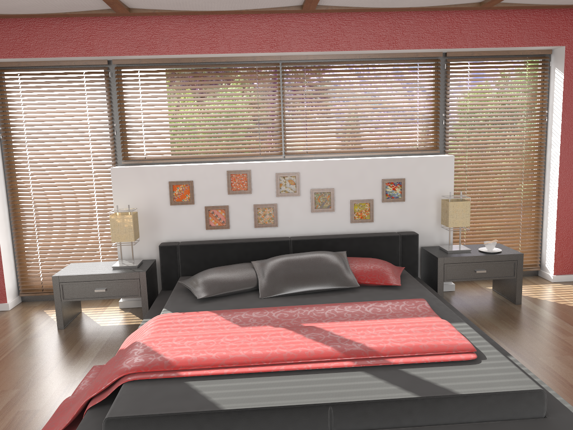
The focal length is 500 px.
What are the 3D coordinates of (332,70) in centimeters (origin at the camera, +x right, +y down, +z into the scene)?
(40, -127, 436)

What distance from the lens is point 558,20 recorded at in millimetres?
4241

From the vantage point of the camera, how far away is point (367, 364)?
2.35 metres

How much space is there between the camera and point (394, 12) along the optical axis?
414 centimetres

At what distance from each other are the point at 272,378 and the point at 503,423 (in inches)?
39.3

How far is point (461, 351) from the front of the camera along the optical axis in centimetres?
242

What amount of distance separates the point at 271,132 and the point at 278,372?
2548 mm

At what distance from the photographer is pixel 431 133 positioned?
4.49m

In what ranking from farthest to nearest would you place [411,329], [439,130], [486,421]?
[439,130] → [411,329] → [486,421]

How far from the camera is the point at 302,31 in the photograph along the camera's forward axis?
13.5 ft

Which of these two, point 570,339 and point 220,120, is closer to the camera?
point 570,339

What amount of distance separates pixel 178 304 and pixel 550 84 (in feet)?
12.4

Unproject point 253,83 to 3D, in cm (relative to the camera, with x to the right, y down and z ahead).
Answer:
(-29, -116, 439)

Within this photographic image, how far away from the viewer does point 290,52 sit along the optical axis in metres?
4.17

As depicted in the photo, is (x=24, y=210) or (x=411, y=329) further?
(x=24, y=210)

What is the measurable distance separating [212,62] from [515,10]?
261cm

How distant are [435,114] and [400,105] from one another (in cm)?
35

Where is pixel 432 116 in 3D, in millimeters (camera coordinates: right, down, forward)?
(1320, -886, 4476)

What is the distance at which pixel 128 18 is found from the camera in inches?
158

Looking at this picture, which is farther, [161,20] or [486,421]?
[161,20]

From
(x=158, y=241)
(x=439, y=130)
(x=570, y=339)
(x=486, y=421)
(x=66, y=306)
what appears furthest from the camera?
(x=439, y=130)

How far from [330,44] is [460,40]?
112 centimetres

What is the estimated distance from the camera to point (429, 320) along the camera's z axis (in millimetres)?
2786
